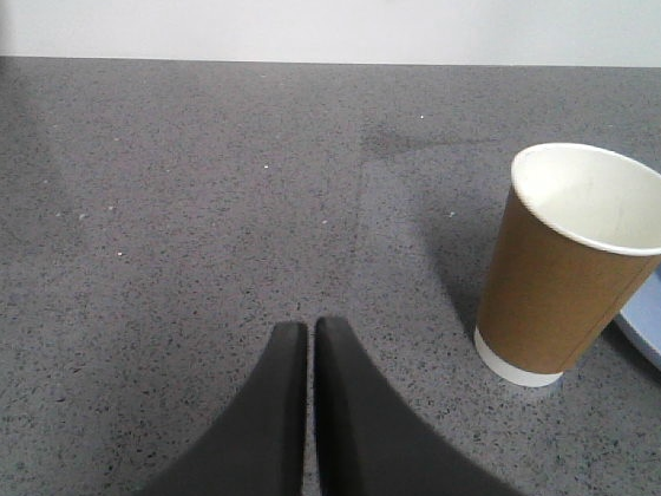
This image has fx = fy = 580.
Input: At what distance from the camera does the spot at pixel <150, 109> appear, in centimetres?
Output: Around 55.3 cm.
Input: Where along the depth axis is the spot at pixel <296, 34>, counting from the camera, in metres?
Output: Around 0.632 m.
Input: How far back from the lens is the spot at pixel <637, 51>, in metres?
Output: Around 0.701 m.
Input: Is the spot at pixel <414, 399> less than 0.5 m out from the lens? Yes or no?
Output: Yes.
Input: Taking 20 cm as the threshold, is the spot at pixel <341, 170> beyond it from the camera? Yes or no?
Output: Yes.
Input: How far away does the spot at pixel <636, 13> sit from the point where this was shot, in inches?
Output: Around 26.2 in.
